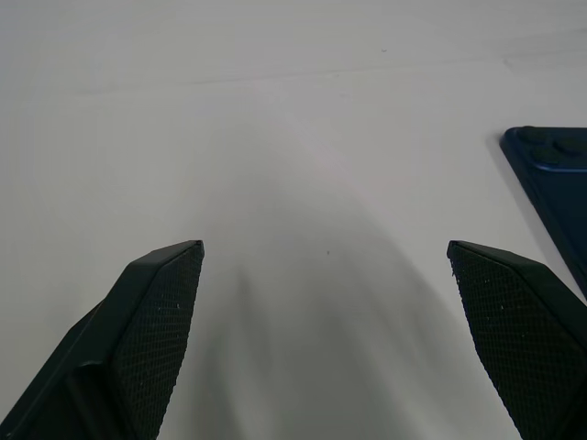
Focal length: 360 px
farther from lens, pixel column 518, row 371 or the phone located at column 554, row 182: the phone located at column 554, row 182
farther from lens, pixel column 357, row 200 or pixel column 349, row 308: pixel column 357, row 200
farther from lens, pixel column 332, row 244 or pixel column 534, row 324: pixel column 332, row 244
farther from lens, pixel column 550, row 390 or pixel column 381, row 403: pixel column 381, row 403
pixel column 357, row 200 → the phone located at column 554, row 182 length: 10 centimetres
